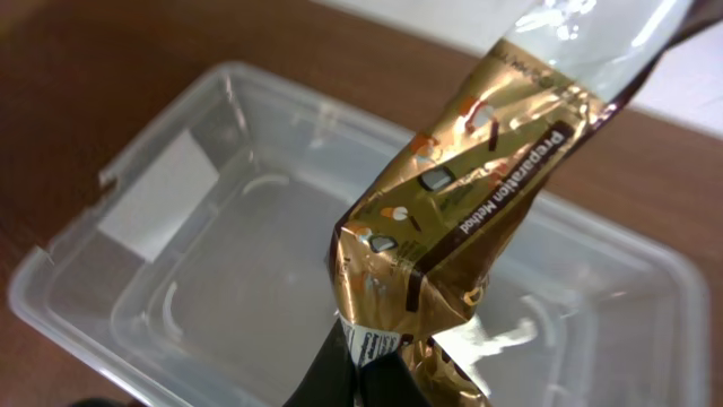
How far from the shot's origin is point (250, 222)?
0.313 m

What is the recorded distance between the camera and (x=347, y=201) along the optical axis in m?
0.323

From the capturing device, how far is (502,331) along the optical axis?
0.909 feet

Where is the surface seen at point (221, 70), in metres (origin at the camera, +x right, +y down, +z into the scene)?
(-0.098, -0.094, 0.255)

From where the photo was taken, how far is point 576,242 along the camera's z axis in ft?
0.744

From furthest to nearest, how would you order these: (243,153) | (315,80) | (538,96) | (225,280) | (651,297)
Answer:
(315,80) → (243,153) → (225,280) → (651,297) → (538,96)

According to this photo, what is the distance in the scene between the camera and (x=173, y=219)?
270 millimetres

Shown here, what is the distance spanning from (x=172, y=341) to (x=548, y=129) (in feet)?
0.942

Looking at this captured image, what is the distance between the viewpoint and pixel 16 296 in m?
0.175

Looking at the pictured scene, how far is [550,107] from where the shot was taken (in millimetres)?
68

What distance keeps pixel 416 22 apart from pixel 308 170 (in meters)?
0.227

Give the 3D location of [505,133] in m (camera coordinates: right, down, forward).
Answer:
(0.028, -0.014, 0.071)

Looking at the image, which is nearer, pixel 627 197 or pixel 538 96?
pixel 538 96

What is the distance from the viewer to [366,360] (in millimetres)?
72

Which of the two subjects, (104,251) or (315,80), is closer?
(104,251)

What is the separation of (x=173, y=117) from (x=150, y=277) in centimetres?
12.9

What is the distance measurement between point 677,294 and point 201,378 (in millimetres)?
299

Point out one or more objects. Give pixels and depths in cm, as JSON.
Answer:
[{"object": "gold-brown wrapper", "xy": [475, 216], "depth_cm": 7.3}, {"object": "tub", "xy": [170, 283], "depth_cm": 28.6}]
